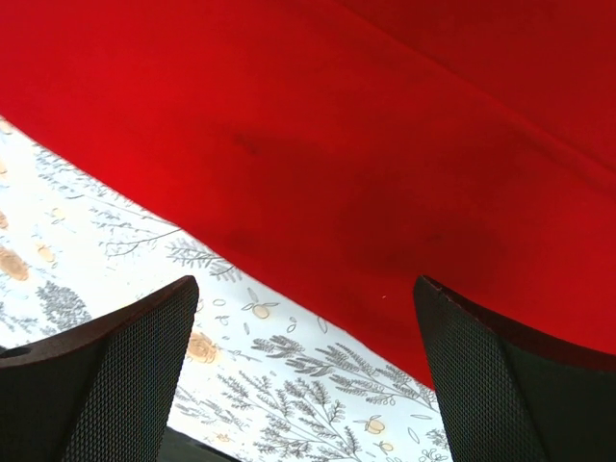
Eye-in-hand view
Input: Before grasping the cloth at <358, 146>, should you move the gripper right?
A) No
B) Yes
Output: B
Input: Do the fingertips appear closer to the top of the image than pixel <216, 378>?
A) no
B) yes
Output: B
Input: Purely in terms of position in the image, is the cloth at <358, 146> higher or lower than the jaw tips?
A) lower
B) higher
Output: B
